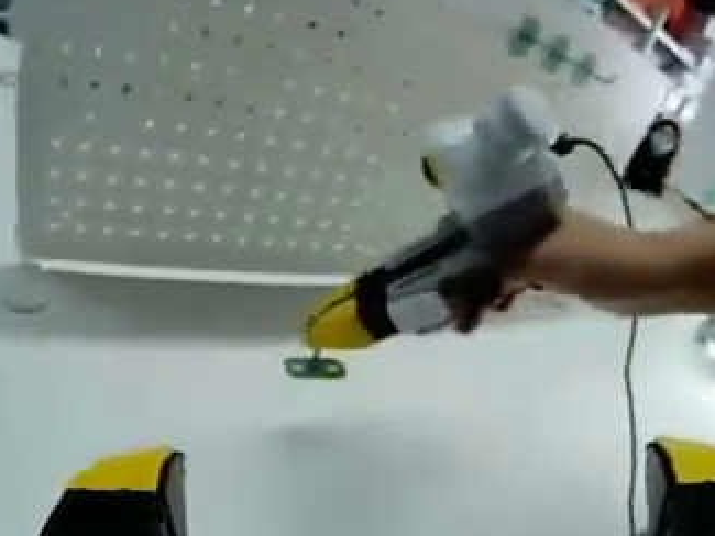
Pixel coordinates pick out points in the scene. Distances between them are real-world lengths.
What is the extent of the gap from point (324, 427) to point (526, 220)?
0.226 metres

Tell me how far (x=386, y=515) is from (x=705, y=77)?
5.562 meters

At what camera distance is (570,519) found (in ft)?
1.117

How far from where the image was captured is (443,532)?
12.04 inches

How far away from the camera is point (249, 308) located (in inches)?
17.26

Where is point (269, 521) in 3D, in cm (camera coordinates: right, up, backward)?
(-6.2, -16.9, -27.5)

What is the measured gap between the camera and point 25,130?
285mm

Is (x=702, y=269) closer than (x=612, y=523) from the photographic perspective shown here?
Yes

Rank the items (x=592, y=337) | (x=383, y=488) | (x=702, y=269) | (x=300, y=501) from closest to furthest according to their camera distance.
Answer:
(x=702, y=269) < (x=300, y=501) < (x=383, y=488) < (x=592, y=337)

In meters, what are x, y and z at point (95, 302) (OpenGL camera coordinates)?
(-0.232, -0.033, -0.366)

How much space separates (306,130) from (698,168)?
5.476 m

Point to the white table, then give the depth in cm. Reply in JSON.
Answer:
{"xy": [359, 510], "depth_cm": 30.5}

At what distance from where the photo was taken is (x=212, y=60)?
31.6 cm

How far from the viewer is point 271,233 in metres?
0.443

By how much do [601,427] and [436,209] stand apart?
0.314 meters

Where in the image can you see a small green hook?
[315, 365]

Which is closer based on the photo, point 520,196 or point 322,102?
point 520,196

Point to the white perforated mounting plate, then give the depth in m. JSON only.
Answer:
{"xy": [227, 71], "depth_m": 0.326}

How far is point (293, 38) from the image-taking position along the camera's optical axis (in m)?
0.327

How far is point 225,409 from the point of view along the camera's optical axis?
338 millimetres
